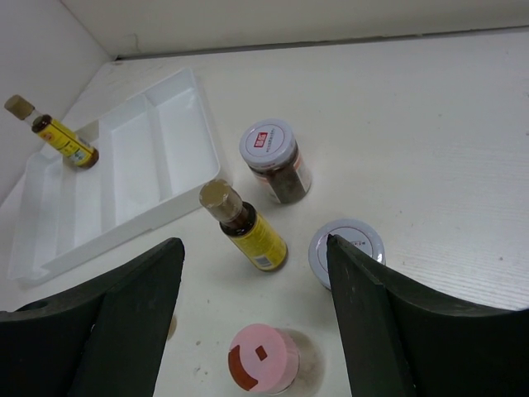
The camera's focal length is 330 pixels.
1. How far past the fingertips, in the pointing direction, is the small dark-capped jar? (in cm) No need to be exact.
18
